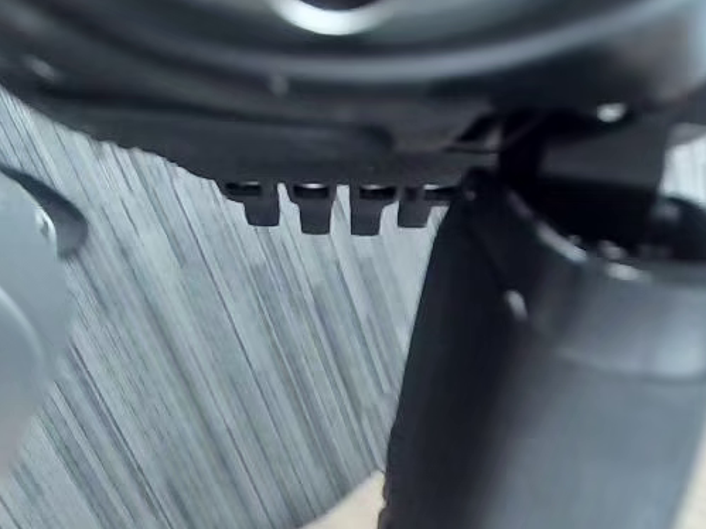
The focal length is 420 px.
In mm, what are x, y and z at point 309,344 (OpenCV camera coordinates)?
(-68, 124, 652)

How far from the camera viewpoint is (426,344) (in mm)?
67

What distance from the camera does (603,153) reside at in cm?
5.7

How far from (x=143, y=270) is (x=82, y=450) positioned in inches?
10.03

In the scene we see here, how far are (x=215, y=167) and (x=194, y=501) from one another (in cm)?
69.9

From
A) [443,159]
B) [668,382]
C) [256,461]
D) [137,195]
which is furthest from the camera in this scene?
[256,461]

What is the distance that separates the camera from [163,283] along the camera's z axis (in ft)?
1.809

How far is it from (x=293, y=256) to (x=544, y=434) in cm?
57.4

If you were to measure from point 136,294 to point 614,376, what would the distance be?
583mm

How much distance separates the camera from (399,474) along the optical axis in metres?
0.071

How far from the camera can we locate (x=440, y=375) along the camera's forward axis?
0.062 meters

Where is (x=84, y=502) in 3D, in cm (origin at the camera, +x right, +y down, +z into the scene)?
(-36.7, 32.5, 57.2)

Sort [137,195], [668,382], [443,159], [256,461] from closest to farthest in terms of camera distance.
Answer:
1. [668,382]
2. [443,159]
3. [137,195]
4. [256,461]

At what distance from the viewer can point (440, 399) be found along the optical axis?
6.1 centimetres

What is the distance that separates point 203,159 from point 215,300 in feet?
1.773

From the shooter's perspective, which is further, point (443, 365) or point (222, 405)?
point (222, 405)

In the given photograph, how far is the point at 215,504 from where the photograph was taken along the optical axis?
2.118ft

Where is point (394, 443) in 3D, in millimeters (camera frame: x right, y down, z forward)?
(7, 31, 75)

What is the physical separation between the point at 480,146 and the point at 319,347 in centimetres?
61.9

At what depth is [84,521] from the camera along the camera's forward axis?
578 millimetres

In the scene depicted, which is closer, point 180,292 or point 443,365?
point 443,365

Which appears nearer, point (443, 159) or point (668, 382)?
point (668, 382)

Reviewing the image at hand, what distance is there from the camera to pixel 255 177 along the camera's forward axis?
87 millimetres
